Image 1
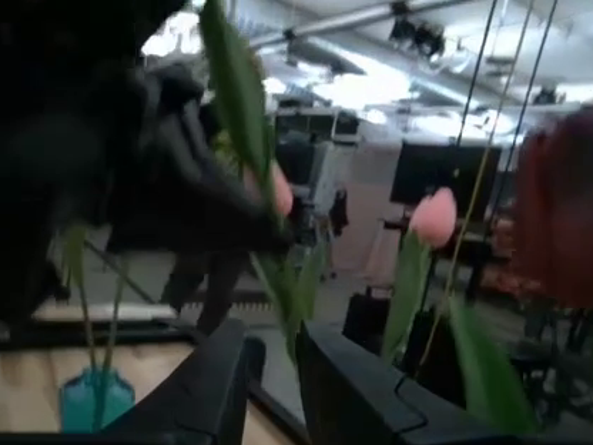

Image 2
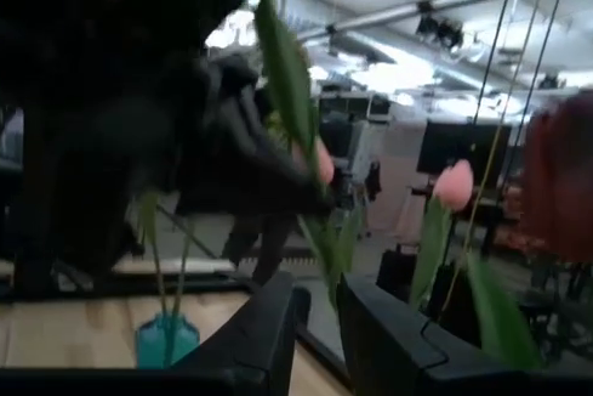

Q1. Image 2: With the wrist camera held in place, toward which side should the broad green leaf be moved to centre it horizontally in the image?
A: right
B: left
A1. B: left

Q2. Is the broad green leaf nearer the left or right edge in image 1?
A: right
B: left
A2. A: right

